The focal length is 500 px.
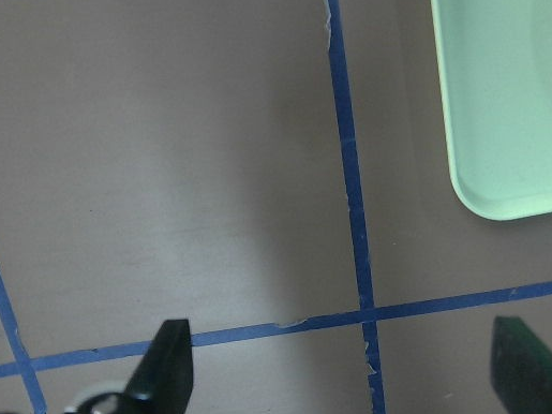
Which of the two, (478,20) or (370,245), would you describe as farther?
(370,245)

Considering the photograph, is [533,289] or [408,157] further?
[533,289]

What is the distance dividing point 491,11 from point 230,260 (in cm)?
22.1

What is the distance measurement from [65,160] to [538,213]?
297mm

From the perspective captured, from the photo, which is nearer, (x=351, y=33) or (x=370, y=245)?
(x=351, y=33)

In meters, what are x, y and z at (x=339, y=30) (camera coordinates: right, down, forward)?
(0.037, -0.104, 0.295)

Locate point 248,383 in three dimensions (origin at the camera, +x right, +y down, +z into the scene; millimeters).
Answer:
(-20, 124, 355)

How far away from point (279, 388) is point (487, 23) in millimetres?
276

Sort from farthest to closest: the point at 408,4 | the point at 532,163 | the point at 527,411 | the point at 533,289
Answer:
the point at 533,289 → the point at 532,163 → the point at 408,4 → the point at 527,411

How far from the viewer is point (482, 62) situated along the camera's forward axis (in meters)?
0.296

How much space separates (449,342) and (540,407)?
0.248 m

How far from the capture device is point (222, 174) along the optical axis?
0.319 metres

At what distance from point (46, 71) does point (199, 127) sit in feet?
0.311

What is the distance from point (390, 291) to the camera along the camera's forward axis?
0.336 meters

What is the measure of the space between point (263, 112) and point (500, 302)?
206 mm

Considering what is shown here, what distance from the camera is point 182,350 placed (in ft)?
0.444

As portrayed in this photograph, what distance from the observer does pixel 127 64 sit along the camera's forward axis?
0.995ft

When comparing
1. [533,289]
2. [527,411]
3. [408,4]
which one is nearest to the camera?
[527,411]

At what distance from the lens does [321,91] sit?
0.304 metres

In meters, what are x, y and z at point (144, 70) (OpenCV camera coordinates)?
(-0.078, -0.081, 0.304)

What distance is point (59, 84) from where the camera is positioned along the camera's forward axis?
0.307 m

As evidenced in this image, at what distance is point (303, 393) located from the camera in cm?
35.6

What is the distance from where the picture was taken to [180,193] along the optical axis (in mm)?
323
